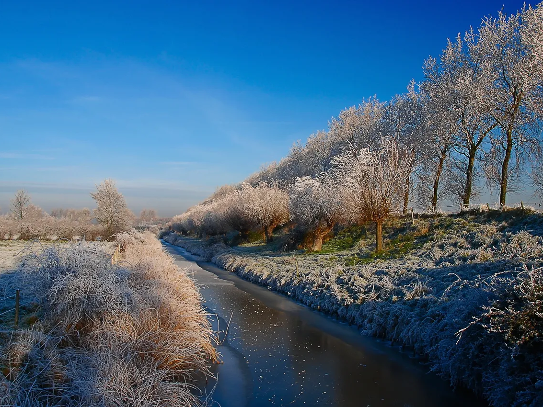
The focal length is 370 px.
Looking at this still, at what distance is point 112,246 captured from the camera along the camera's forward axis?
22.2m

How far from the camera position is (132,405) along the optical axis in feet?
19.7

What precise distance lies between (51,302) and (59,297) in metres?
0.24

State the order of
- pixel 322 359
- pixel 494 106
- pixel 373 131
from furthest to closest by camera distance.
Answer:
pixel 373 131
pixel 494 106
pixel 322 359

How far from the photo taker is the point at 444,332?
27.6ft

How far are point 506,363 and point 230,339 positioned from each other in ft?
22.5

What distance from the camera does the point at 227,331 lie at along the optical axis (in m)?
11.7

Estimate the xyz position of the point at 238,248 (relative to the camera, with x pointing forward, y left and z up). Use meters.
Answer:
(31.84, 2.84, -3.86)

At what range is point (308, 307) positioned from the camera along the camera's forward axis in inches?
577

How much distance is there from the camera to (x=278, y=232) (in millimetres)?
35230

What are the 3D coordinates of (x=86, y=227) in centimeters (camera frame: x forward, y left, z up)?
(3732, 1883, -242)

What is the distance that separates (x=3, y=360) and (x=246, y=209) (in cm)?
2643

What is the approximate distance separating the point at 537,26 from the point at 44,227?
126ft

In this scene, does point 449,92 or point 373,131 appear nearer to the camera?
point 449,92

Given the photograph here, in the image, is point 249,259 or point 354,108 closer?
point 249,259

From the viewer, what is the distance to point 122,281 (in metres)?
9.42

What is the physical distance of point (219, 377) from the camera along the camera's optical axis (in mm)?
8374

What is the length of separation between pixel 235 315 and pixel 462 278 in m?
7.51

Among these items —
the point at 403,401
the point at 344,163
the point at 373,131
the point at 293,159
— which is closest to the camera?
the point at 403,401

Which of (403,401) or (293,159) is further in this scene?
(293,159)

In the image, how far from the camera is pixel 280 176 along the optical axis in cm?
4805

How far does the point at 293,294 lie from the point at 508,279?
33.1 ft

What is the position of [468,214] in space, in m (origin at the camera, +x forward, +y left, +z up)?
(18.58, -9.50, -0.54)
